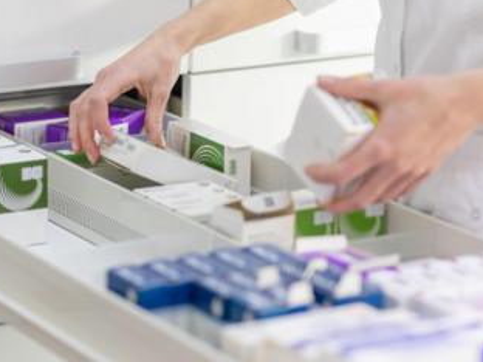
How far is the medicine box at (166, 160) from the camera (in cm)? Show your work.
Edge pixels: (101, 153), (249, 174)
True span: about 15.5 cm
Span in pixels = sqrt((249 - 101)^2 + (174 - 153)^2) = 149 px
Focal length: about 1880 px
Distance from the camera = focal length * true span / span in pixels = 1880 * 15.5 / 149 = 195.6 cm
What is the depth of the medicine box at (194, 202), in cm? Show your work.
Edge pixels: (134, 191), (241, 196)
True span: about 10.5 cm
Span in pixels = sqrt((241 - 134)^2 + (196 - 191)^2) = 107 px
Distance from the camera = focal length * true span / span in pixels = 1880 * 10.5 / 107 = 184.5 cm
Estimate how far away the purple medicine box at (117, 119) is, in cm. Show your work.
Edge pixels: (45, 129), (144, 118)
True span: about 11.2 cm
Span in pixels = sqrt((144 - 45)^2 + (129 - 118)^2) = 100 px
Distance from the camera = focal length * true span / span in pixels = 1880 * 11.2 / 100 = 210.6 cm
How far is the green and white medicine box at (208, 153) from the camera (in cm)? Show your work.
Edge pixels: (165, 130), (251, 172)
True span: about 10.2 cm
Span in pixels = sqrt((251 - 165)^2 + (172 - 130)^2) = 96 px
Distance from the camera = focal length * true span / span in pixels = 1880 * 10.2 / 96 = 199.8 cm
